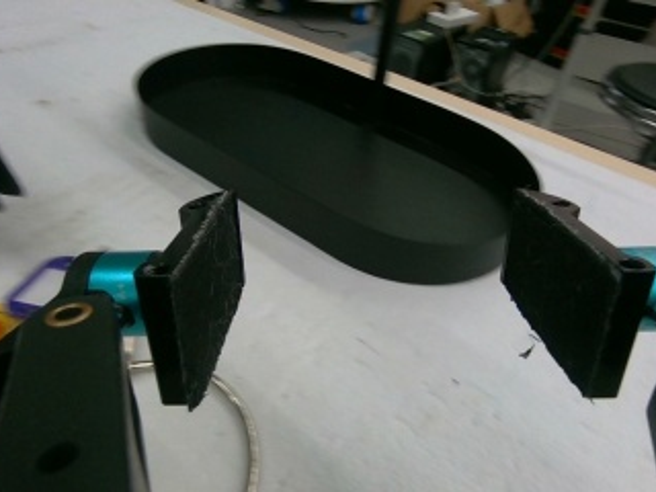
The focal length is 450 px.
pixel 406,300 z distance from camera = 8.8 in
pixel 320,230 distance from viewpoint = 9.3 in
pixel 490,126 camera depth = 15.9 in
